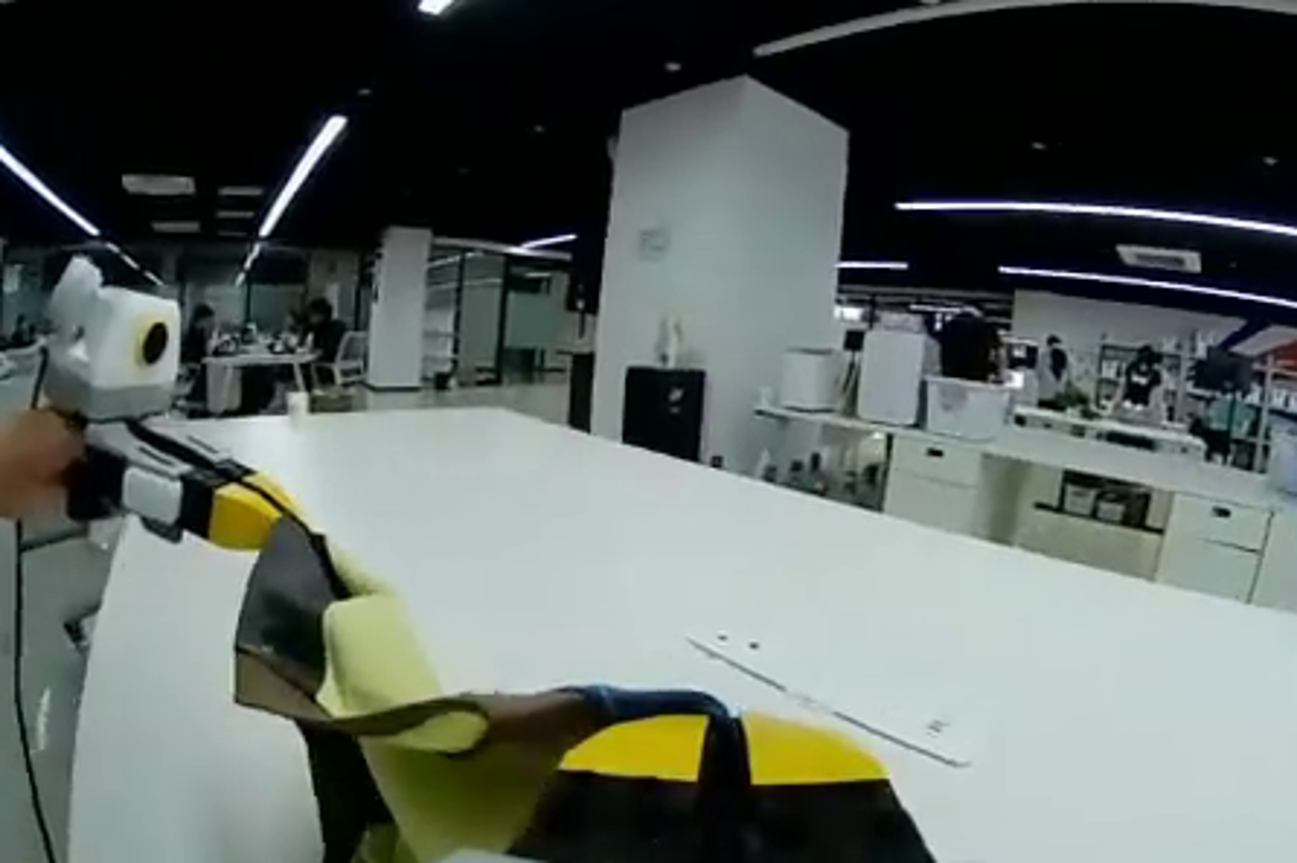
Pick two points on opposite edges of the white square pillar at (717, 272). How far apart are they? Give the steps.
Actual size: about 137.2 cm
Endpoints: (606, 263), (835, 282)
Apparent size = sqrt((835 - 606)^2 + (282 - 263)^2) = 230 px
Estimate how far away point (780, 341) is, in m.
3.318
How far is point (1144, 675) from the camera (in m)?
0.478
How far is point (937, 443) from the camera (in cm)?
226.3
